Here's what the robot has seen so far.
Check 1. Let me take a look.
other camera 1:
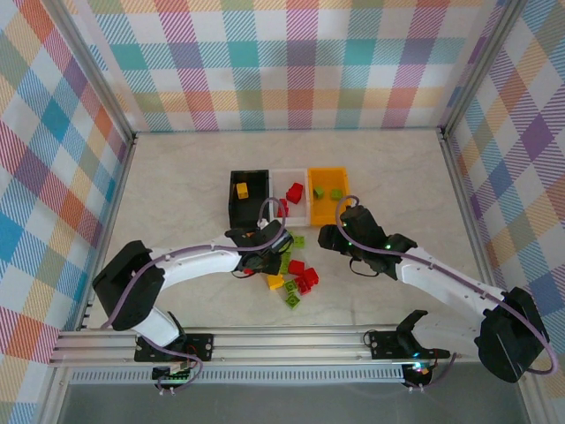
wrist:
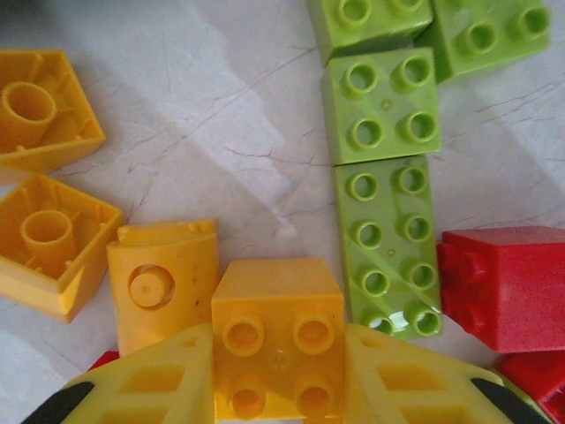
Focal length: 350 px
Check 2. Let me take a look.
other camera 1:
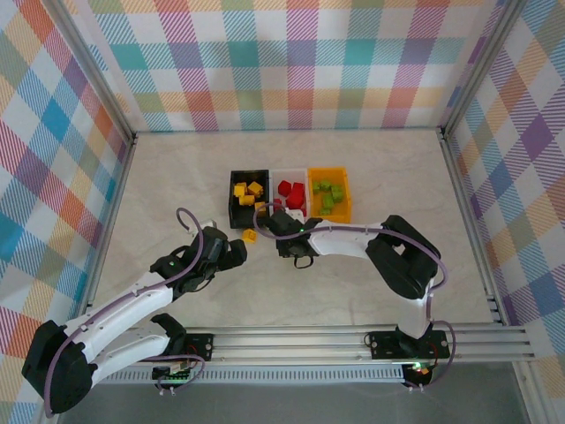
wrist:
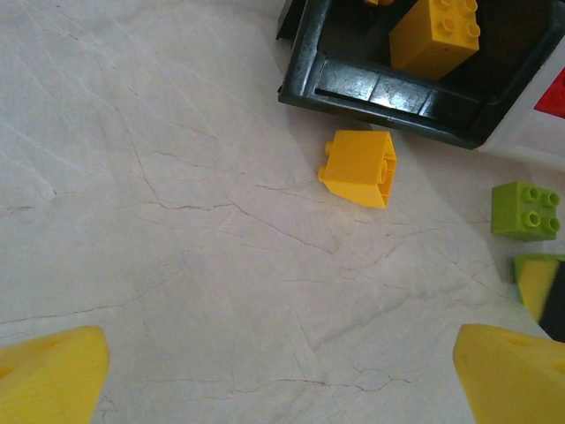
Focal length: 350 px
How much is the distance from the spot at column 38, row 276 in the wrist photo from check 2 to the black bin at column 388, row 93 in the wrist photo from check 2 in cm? ~18.4 cm
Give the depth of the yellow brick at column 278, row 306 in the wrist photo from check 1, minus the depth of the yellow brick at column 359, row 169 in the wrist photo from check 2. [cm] -9.4 cm
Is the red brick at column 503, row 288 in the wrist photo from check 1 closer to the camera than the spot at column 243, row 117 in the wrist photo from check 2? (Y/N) Y
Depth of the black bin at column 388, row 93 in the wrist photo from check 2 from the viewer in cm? ~17.3 cm
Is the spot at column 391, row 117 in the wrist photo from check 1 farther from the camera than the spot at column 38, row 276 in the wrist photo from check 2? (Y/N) N
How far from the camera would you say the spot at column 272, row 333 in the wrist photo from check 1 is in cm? ~8.2 cm
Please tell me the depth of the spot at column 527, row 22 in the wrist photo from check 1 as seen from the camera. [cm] ~10.2 cm
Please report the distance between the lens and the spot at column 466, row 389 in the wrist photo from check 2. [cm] ~8.9 cm
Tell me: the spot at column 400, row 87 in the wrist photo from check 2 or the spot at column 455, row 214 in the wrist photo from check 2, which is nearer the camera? the spot at column 400, row 87 in the wrist photo from check 2
